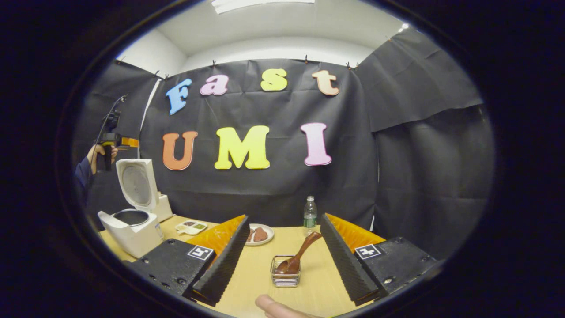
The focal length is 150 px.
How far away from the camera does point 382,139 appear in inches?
29.84

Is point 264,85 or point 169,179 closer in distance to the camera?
point 169,179

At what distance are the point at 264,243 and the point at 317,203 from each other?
43.8 centimetres

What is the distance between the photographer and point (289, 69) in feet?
3.029

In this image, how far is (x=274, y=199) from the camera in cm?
82.2

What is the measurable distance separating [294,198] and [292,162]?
24.7cm

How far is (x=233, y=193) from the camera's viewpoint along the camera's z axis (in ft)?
2.700

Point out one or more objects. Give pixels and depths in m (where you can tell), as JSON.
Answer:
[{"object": "wooden spoon", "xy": [304, 247], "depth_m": 0.290}, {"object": "plate", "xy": [270, 234], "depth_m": 0.590}, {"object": "chopstick holder", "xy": [285, 277]}, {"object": "little sectioned dish", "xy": [191, 227], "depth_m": 0.562}]

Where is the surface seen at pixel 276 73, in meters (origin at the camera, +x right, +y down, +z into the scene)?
(-0.044, -0.806, 0.919)

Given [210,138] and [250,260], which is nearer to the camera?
[250,260]

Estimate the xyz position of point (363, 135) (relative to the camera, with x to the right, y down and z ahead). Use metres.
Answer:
(0.559, -0.207, 0.847)

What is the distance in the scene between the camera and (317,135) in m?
0.848

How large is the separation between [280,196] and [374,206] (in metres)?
0.677

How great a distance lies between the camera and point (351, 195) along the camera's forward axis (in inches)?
32.18

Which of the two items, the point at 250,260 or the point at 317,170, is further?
the point at 317,170

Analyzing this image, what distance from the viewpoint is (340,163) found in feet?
2.763

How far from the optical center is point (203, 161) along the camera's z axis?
2.722 feet

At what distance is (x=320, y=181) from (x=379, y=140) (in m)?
0.527
